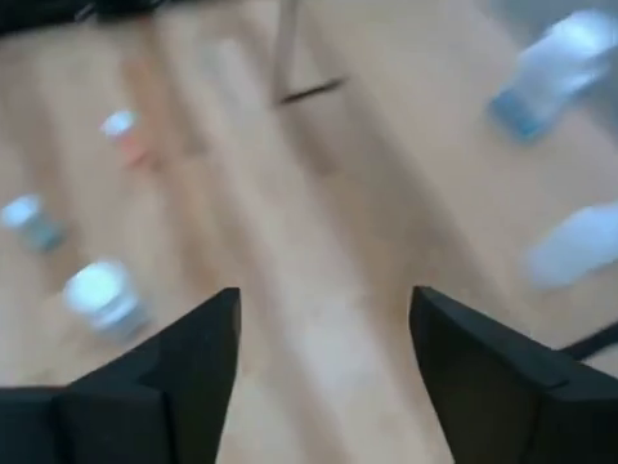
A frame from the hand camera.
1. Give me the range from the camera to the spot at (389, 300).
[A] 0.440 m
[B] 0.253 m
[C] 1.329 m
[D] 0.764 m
[A]
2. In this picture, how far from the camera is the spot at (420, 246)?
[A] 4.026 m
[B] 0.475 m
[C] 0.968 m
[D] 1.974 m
[B]
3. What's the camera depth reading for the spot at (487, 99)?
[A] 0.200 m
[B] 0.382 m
[B]
